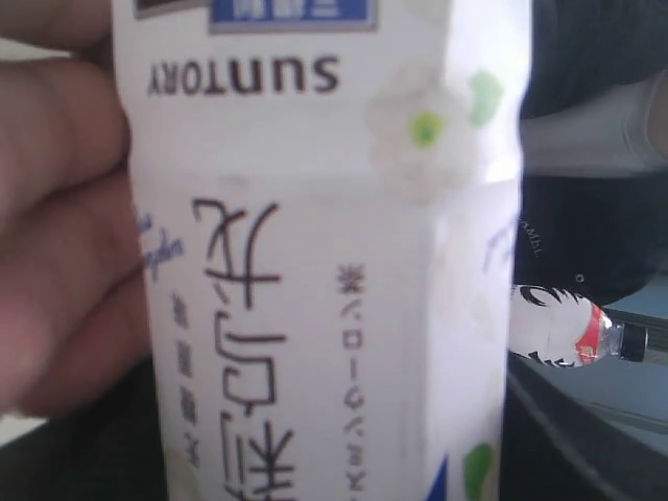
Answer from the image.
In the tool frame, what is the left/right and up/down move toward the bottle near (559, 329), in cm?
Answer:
right: 19, down: 16
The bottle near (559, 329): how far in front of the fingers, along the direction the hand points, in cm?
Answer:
27
